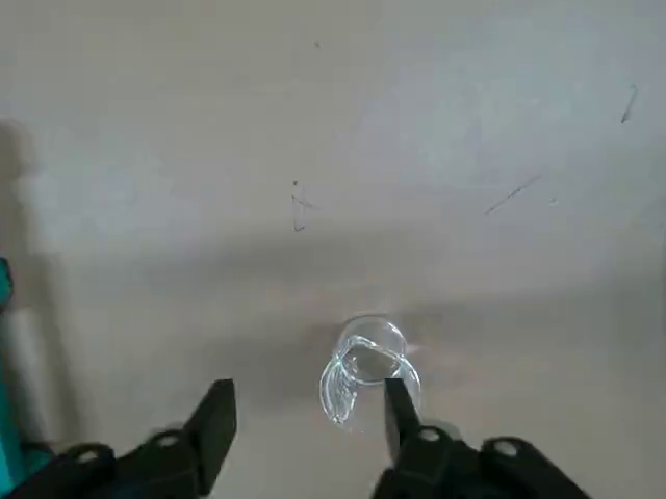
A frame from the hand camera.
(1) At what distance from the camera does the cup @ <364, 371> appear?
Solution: 0.256 metres
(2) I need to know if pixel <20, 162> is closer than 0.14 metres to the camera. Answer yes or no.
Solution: no
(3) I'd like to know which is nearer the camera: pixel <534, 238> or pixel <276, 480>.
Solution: pixel <534, 238>
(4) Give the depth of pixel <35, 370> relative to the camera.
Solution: 0.282 metres
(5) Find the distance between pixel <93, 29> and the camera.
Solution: 0.243 metres
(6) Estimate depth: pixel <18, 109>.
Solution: 0.255 metres
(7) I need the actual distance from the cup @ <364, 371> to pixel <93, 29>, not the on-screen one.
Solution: 0.269 metres
